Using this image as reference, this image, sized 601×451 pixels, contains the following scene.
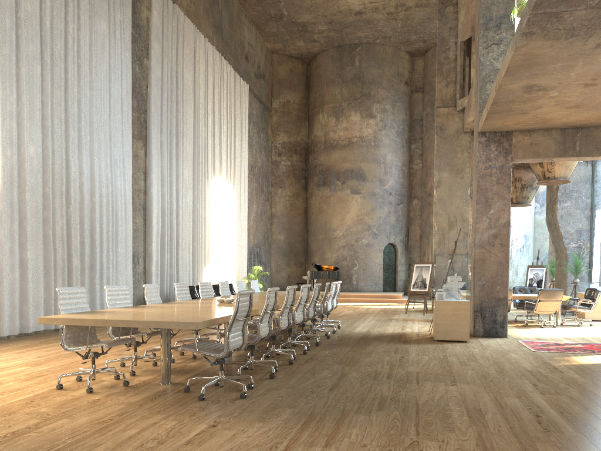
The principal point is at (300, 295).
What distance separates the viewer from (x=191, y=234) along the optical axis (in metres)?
15.7

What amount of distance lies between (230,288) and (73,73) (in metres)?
8.15

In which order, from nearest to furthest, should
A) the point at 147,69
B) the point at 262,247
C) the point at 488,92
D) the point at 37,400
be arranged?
1. the point at 37,400
2. the point at 488,92
3. the point at 147,69
4. the point at 262,247

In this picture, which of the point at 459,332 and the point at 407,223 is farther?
the point at 407,223

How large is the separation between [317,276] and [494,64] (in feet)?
45.1

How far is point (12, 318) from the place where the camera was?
883cm

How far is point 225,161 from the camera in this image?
18312 mm

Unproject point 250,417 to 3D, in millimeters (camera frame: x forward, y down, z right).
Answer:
(4230, 1004, -412)

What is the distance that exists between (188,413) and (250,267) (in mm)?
17701

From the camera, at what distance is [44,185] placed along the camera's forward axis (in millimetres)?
9564

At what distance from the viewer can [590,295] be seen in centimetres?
1228

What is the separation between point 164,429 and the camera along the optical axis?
3.90 meters

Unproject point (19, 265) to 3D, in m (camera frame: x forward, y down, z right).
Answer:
(9.04, -0.53, -4.92)

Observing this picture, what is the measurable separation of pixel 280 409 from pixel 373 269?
19.7 meters

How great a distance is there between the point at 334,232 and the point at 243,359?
17531 millimetres

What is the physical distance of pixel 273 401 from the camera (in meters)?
4.78

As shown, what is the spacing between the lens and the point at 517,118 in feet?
28.8

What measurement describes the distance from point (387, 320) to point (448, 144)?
22.6 feet

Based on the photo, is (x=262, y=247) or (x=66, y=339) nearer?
(x=66, y=339)

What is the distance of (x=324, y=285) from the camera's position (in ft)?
80.1

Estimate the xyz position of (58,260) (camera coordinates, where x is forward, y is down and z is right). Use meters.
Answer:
(9.94, -0.67, -4.65)

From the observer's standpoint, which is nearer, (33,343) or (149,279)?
(33,343)

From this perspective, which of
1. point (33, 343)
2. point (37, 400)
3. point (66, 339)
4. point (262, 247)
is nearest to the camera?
point (37, 400)
